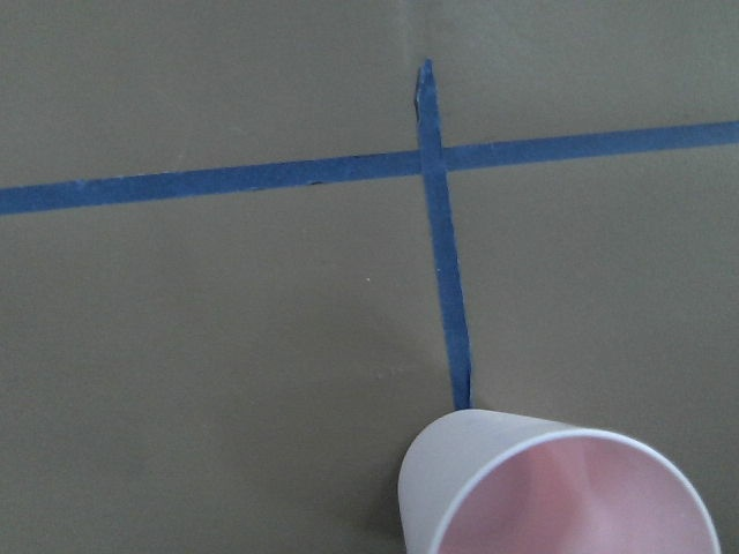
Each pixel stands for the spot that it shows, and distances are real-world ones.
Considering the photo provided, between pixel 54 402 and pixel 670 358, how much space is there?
24.6 cm

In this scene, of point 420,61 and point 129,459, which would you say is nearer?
point 129,459

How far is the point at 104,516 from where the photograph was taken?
0.643ft

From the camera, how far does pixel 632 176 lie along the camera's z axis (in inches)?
9.10

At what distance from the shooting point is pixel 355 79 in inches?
8.58

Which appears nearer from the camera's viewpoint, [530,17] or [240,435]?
[240,435]

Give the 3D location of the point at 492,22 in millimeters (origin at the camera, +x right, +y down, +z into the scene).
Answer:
(52, -109, 227)

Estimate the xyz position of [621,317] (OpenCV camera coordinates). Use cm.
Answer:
(10.6, 1.6, 22.7)

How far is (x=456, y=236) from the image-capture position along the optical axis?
0.220 m

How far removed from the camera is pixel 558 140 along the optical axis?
0.228 metres

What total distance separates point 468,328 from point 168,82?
0.153 meters

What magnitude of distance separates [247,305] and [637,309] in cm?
16.2

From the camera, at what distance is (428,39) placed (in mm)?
223

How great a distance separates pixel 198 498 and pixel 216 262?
3.49 inches

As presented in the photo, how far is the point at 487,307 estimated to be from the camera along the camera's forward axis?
21.9 cm

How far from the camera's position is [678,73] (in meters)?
0.237

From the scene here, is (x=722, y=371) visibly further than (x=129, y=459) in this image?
Yes

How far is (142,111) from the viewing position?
206mm

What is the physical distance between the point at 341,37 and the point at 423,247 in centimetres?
9.2

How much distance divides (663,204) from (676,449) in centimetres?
10.5

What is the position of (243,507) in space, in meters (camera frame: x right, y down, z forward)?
(-0.048, 0.086, 0.203)
